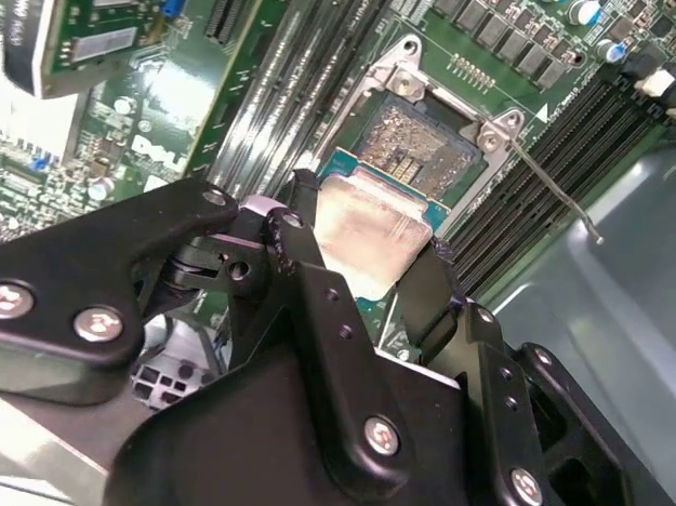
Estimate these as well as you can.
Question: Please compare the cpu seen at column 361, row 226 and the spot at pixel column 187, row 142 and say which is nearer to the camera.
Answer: cpu seen at column 361, row 226

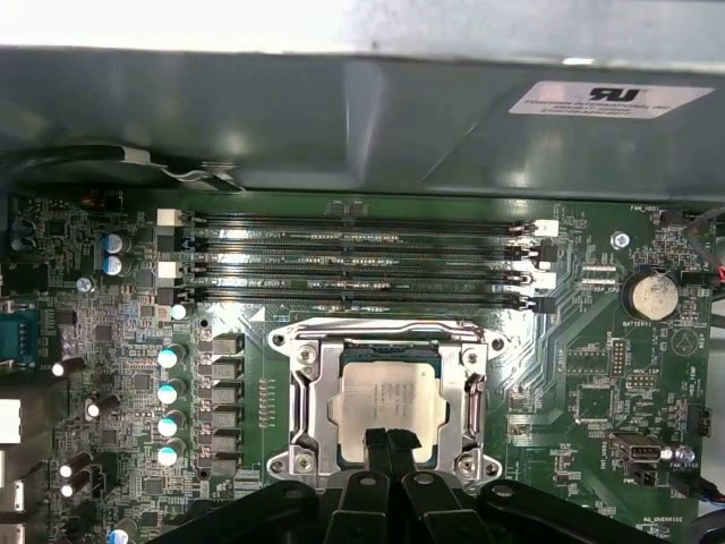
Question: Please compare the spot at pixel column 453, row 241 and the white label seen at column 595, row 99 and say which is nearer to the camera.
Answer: white label seen at column 595, row 99

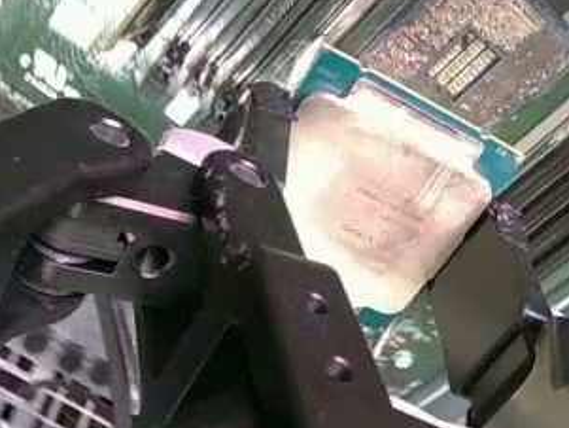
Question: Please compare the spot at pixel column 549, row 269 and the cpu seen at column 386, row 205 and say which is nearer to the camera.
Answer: cpu seen at column 386, row 205

